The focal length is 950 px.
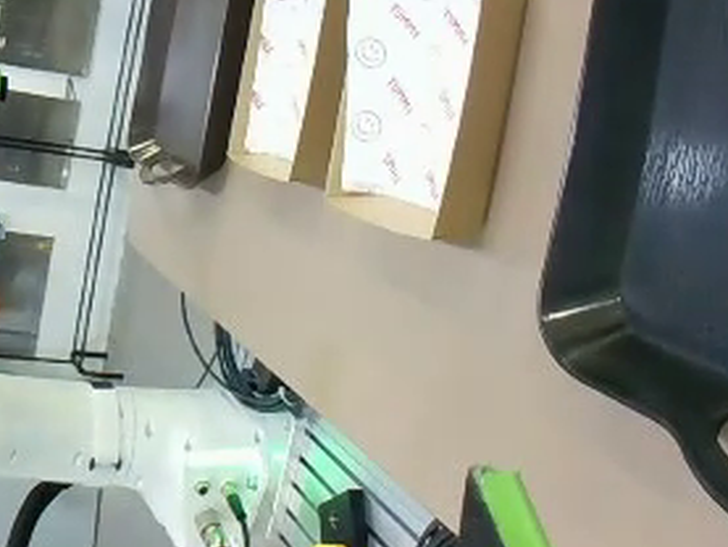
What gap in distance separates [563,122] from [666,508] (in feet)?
0.59

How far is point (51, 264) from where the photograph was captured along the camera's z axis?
4.24 m

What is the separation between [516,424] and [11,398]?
62.7 centimetres

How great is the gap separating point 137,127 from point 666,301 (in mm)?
823

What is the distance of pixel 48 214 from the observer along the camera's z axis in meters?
4.20

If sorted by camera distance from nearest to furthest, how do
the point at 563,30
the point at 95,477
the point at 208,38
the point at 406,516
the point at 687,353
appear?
the point at 687,353 → the point at 563,30 → the point at 406,516 → the point at 208,38 → the point at 95,477

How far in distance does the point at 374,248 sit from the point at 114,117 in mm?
3907

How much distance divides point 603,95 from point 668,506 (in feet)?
0.53

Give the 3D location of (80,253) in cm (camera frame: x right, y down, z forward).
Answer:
(-131.1, -8.8, 428.8)

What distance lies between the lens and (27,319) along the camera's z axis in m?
4.24

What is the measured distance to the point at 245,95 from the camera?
29.85 inches

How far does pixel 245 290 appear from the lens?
75.0cm

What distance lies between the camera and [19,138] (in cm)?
408.9

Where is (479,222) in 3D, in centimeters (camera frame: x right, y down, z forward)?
(5.9, -2.5, 48.3)

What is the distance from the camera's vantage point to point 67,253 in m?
4.26

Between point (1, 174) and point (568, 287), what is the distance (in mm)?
4108

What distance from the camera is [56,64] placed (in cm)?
409.9

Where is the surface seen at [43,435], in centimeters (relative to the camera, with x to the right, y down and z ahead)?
(-31.6, 16.5, 90.6)

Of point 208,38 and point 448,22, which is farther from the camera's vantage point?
point 208,38

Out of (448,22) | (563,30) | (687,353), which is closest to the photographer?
(687,353)

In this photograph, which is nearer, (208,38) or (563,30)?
(563,30)

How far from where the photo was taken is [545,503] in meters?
0.41
